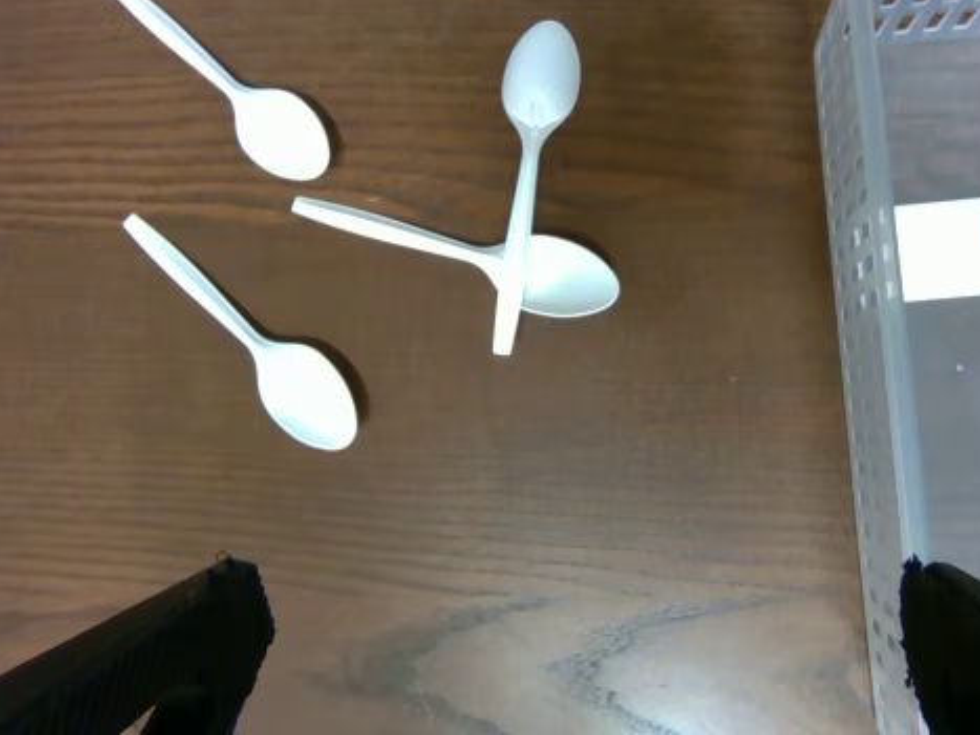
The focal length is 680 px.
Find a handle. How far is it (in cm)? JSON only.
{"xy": [177, 265], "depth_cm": 33.7}
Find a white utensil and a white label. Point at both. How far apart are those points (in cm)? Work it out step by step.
White utensil: pixel (303, 387), depth ~ 32.0 cm
White label: pixel (951, 232), depth ~ 31.3 cm
Gap across the image ~ 31.0 cm
Depth gap = 32.0 - 31.3 = 0.7 cm
Distance = sqrt(gap across the image**2 + depth gap**2) = sqrt(31.0**2 + 0.7**2) = 31.0 cm
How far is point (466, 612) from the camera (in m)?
0.316
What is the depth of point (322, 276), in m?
0.333
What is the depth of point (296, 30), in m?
0.344
